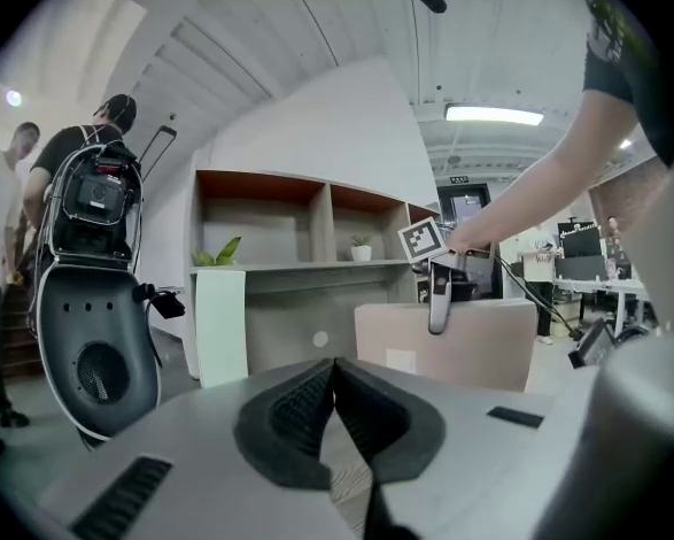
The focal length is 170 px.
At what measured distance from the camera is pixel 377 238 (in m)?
0.665

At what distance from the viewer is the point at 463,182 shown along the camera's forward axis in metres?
2.440

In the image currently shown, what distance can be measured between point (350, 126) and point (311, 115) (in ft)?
1.235

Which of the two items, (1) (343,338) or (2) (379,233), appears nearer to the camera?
(1) (343,338)

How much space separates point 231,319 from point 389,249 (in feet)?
1.925

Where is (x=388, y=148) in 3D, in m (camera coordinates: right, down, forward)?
(0.303, -0.703, 0.876)

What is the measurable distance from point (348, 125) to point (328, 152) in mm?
235

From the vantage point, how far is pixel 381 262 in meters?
0.488

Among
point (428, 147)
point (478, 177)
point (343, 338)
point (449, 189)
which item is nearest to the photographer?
point (343, 338)

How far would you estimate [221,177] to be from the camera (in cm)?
31.3

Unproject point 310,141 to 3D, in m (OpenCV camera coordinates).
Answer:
(-0.175, -0.892, 1.044)

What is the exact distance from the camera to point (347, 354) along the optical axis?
1.838 ft

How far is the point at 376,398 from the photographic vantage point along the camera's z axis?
0.222ft

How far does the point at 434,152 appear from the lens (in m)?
2.099

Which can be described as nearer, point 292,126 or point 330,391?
point 330,391

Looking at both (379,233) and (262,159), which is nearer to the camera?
(379,233)

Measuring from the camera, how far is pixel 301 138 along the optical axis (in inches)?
42.14

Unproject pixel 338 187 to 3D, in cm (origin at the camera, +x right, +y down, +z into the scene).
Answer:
(0.4, -22.3, 44.6)

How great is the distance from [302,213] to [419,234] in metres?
0.368

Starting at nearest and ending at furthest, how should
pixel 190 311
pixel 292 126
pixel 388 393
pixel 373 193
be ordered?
pixel 388 393 < pixel 190 311 < pixel 373 193 < pixel 292 126

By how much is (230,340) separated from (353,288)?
450 mm

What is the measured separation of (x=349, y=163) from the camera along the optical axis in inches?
37.35

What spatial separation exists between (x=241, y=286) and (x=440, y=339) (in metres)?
0.304
